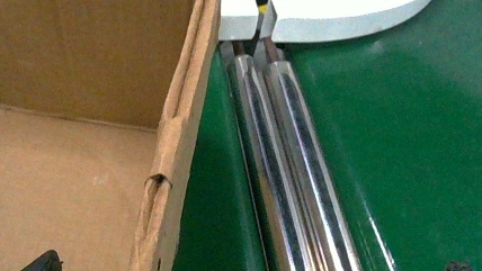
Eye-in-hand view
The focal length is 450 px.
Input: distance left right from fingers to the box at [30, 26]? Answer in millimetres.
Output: Probably 134 mm to the left.
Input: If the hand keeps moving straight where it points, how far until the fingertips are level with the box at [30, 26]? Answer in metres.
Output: Still 0.232 m.
